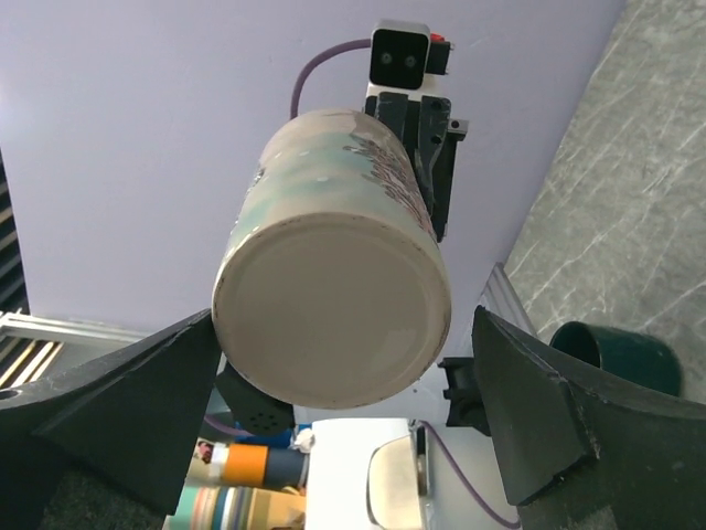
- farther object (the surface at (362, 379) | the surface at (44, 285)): The surface at (44, 285).
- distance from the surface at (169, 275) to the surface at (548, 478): 825 mm.
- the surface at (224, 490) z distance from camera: 2385 mm.
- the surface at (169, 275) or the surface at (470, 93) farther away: The surface at (169, 275).
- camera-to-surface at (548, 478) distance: 85 mm.
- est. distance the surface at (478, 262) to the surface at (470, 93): 308 mm.
